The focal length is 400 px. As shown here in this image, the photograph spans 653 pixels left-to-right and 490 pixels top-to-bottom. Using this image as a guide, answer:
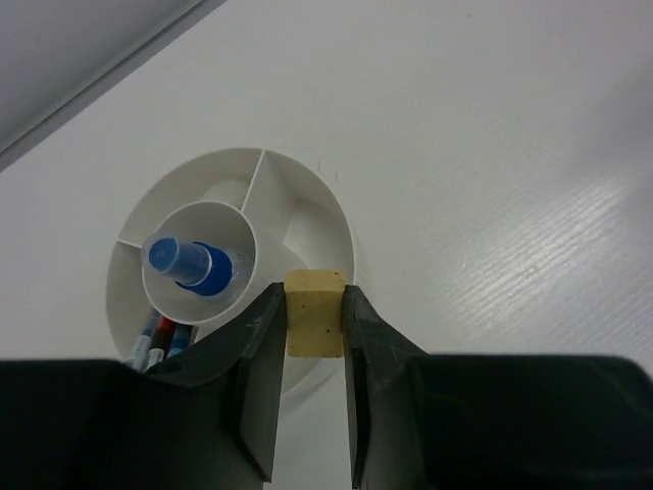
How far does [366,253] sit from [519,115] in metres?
0.153

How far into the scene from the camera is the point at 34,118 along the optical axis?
0.422 m

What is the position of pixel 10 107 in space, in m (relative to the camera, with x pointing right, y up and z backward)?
(-0.331, 0.148, -0.409)

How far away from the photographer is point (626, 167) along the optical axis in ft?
0.879

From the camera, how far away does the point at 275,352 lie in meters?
0.120

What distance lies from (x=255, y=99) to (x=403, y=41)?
0.442 feet

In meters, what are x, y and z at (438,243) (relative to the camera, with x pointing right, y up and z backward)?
(0.077, 0.005, -0.283)

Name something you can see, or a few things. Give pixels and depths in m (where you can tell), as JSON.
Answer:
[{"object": "blue-capped bottle", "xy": [188, 266], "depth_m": 0.154}, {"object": "tan block", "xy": [315, 325], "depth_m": 0.137}, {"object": "white container", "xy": [337, 218]}]

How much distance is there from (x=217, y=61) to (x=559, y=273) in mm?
336

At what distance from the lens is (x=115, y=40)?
1.360 feet

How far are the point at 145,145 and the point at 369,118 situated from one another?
0.673 ft

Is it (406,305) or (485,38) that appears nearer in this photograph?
(406,305)

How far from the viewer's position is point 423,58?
1.058 feet

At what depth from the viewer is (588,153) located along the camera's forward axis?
0.905ft

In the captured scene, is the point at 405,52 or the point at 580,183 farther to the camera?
the point at 405,52

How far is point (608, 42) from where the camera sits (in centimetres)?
29.3

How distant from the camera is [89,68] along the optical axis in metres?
0.419

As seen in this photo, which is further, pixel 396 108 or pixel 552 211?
pixel 396 108
